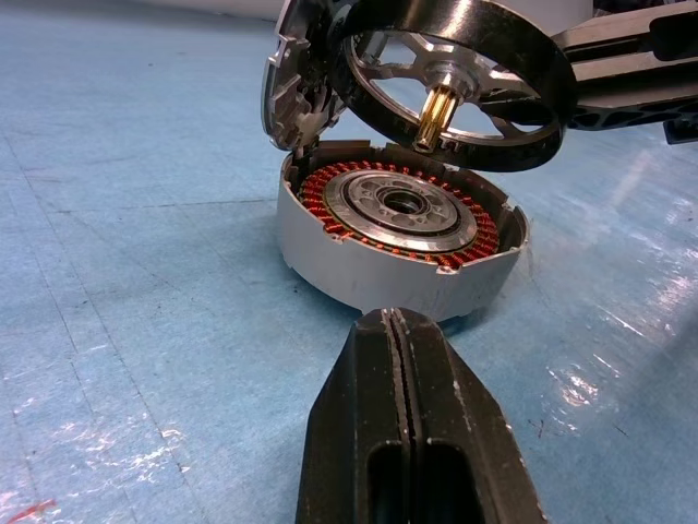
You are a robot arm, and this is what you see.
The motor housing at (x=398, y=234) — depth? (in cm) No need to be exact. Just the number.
15
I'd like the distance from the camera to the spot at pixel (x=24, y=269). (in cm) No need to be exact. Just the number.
14
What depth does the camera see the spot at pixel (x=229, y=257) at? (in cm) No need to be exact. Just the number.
16
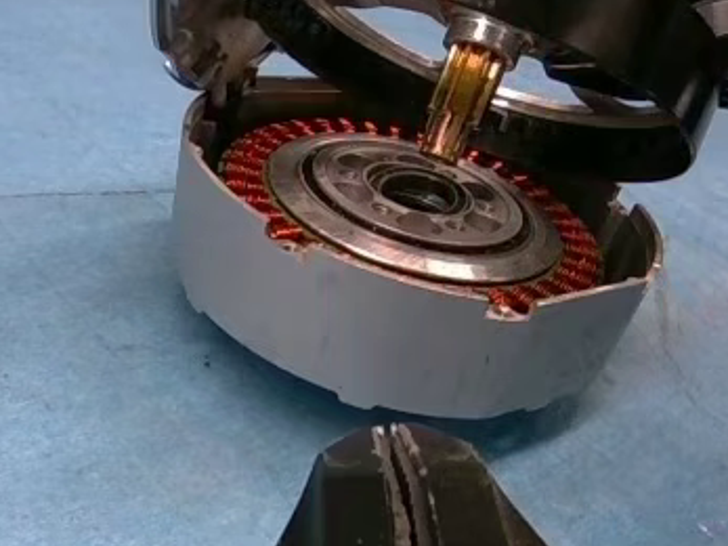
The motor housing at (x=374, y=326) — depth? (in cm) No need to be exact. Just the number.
13
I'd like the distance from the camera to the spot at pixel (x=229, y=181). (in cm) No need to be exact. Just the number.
15
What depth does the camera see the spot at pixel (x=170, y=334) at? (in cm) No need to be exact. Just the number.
16
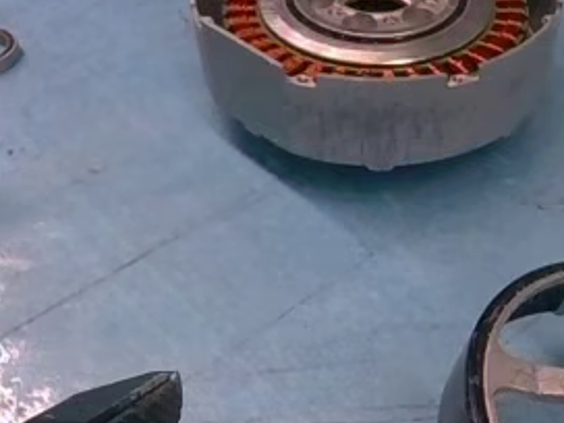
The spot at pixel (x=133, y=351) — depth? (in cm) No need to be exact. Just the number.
18
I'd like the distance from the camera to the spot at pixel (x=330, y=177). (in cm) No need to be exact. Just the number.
21
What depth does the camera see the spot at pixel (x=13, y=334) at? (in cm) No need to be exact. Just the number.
18
